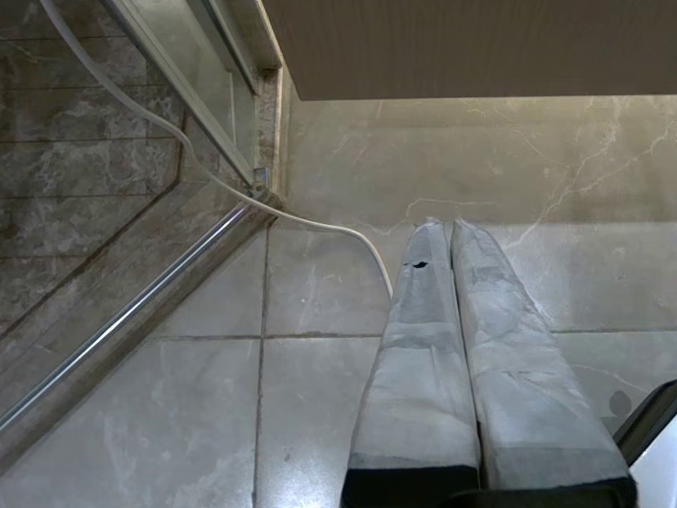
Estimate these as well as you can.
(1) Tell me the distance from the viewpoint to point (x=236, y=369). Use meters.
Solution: 0.643 m
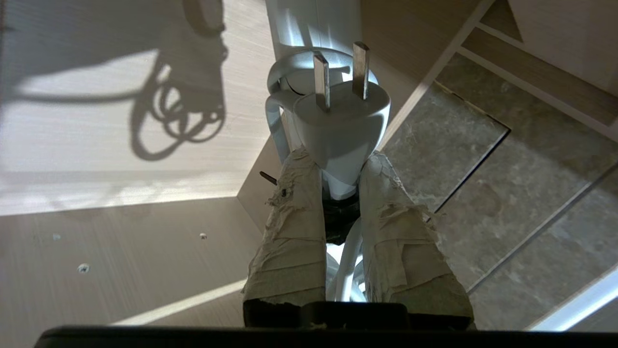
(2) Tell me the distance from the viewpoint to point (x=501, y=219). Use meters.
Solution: 0.324 m
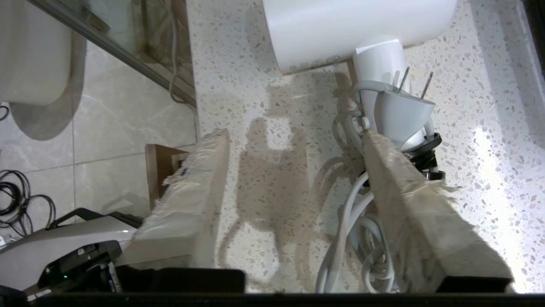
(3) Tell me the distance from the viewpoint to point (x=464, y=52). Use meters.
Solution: 0.247 m
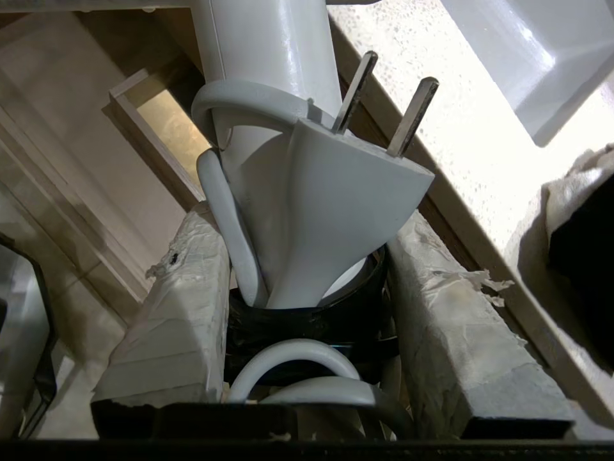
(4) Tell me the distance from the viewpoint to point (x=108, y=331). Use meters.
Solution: 1.017 m
